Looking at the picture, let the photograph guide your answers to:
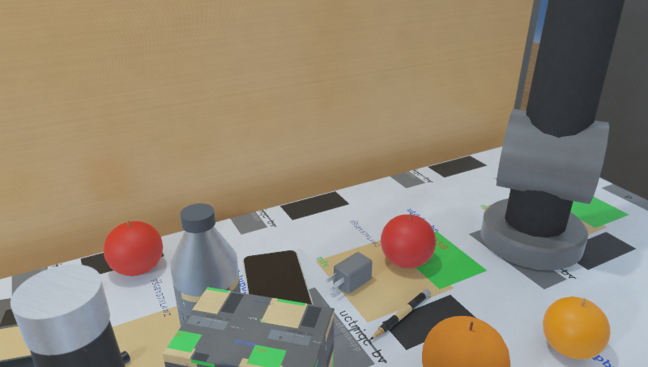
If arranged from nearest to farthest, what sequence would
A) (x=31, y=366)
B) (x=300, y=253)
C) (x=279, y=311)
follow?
1. (x=279, y=311)
2. (x=31, y=366)
3. (x=300, y=253)

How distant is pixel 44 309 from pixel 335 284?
0.459 m

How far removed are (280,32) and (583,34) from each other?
39.7 cm

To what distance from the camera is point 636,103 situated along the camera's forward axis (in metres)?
2.472

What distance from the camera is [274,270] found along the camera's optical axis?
667 mm

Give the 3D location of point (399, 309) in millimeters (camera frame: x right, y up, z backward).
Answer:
(88, -147, -603)

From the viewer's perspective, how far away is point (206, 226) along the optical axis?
18.28 inches

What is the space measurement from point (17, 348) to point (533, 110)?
63.2 cm

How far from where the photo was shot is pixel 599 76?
600 millimetres

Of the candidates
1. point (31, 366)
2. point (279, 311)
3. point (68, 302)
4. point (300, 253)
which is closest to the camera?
point (68, 302)

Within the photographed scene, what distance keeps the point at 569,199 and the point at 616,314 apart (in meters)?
0.145

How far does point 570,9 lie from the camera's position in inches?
22.82

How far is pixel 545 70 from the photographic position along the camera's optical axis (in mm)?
616

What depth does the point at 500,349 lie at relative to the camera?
1.547 ft

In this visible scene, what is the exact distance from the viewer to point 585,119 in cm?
61.6

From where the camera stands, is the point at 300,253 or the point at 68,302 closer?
the point at 68,302

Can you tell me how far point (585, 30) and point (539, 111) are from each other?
102mm

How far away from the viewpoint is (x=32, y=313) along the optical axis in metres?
0.179

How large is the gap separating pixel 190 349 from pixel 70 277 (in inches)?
5.69

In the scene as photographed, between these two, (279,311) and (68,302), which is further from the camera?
(279,311)

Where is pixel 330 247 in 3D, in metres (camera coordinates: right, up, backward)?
(0.010, -0.089, -0.724)

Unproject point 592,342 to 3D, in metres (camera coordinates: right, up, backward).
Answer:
(0.268, -0.158, -0.514)
